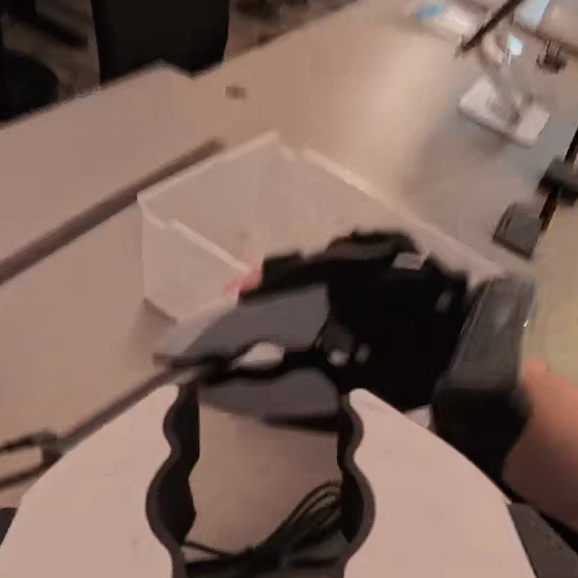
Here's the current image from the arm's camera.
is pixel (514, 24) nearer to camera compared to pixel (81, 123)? No.
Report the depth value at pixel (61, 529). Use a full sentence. The distance from the camera to pixel (61, 529) comes out to 8 centimetres.
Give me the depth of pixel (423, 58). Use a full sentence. The camera is separated from pixel (423, 58) by 147 centimetres.
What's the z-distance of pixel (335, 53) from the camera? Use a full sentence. The depth of pixel (335, 53) is 133 centimetres.
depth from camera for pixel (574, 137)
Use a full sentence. By my estimate, pixel (574, 137) is 138 centimetres from the camera.
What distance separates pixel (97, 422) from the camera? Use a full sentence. From where the picture was taken, pixel (97, 422) is about 45 centimetres away.
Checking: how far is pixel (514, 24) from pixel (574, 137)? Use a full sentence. A string stretched from pixel (514, 24) to pixel (574, 137) would measure 65 centimetres.
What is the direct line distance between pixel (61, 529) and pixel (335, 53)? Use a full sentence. The actual distance between pixel (61, 529) and pixel (335, 53) is close to 133 centimetres.
